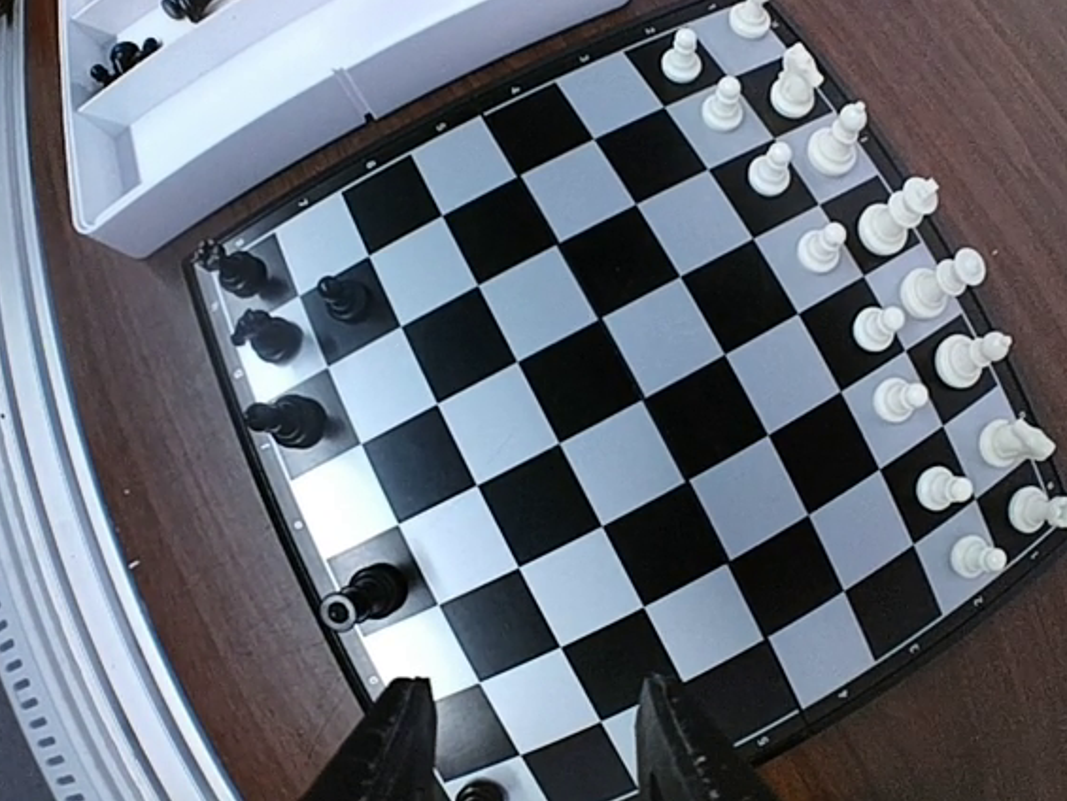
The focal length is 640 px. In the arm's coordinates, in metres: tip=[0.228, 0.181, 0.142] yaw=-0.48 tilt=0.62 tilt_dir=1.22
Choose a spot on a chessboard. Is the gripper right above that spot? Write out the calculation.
Chessboard: at (622, 460)
Where the gripper would land: (567, 599)
Offset right in the picture ≈ 0.019 m
Offset up in the picture ≈ 0.047 m
Picture right, in the arm's axes = (cos(yaw), sin(yaw)) = (cos(-0.48), sin(-0.48)) = (0.887, -0.462)
Picture up, in the arm's axes = (-sin(yaw), cos(yaw)) = (0.462, 0.887)
Move = offset right · picture right + offset up · picture up = 0.019 · (0.887, -0.462) + 0.047 · (0.462, 0.887) = (0.039, 0.033) m
Goal = tip + move = (0.228, 0.181) + (0.039, 0.033) = (0.267, 0.214) m
Distance to move = √(0.039² + 0.033²) = 0.051 m
Lined up (within 0.02 m)? 0.051 ≥ 0.02, so no
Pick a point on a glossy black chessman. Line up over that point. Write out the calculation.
Glossy black chessman: at (295, 420)
Where the gripper would land: (567, 599)
Offset right in the picture ≈ -0.092 m
Offset up in the picture ≈ 0.062 m
Picture right, in the arm's axes = (cos(yaw), sin(yaw)) = (cos(-0.48), sin(-0.48)) = (0.887, -0.462)
Picture up, in the arm's axes = (-sin(yaw), cos(yaw)) = (0.462, 0.887)
Move = offset right · picture right + offset up · picture up = -0.092 · (0.887, -0.462) + 0.062 · (0.462, 0.887) = (-0.053, 0.097) m
Goal = tip + move = (0.228, 0.181) + (-0.053, 0.097) = (0.175, 0.278) m
Distance to move = √((-0.053)² + 0.097²) = 0.111 m
Lined up before the move (within 0.02 m)? 0.111 ≥ 0.02, so no
